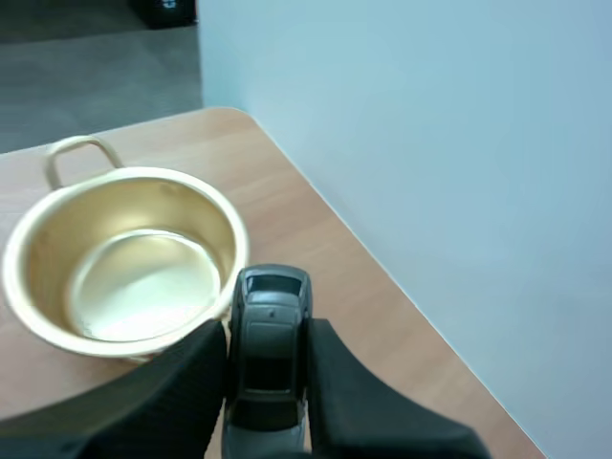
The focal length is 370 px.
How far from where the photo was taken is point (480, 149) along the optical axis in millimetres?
255

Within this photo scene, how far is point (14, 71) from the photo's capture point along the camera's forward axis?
1380mm

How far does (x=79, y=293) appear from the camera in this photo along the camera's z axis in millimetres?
291

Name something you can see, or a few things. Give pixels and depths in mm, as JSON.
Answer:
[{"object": "small grey toy car", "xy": [270, 338], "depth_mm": 104}]

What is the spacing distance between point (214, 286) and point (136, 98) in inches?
53.39

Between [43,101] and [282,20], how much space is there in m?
1.343

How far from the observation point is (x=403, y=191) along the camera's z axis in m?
0.332

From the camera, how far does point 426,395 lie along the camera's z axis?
316 millimetres

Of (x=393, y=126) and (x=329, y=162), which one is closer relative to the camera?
(x=393, y=126)

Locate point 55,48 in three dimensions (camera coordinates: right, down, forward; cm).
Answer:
(-103.8, -76.2, 150.9)

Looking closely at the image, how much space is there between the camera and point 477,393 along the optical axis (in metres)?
0.326

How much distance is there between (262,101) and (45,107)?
1235 mm

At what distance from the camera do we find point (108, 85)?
1.432 metres

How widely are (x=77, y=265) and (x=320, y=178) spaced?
0.258 meters

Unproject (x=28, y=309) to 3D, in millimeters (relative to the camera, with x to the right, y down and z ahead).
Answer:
(-165, 45, 215)

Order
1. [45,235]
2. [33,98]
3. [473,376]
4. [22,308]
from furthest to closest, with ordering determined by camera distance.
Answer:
[33,98] > [473,376] > [45,235] > [22,308]

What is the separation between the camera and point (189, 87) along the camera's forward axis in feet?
4.968

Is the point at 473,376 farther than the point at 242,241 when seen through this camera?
Yes
